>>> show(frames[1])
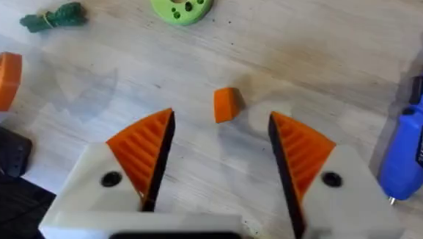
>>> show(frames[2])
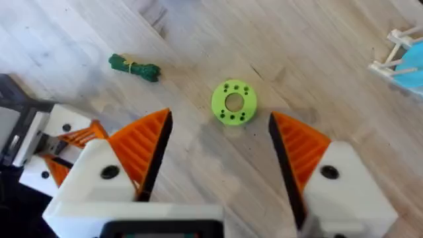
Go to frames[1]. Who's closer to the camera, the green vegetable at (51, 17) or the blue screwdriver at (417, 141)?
the blue screwdriver
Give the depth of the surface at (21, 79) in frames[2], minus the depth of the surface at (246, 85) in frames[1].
127 mm
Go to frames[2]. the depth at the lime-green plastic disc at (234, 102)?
about 489 mm
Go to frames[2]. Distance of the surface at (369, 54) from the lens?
about 481 mm
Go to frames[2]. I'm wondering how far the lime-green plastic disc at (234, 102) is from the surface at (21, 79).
about 454 mm
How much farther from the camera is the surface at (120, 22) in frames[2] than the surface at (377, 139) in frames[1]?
146 mm
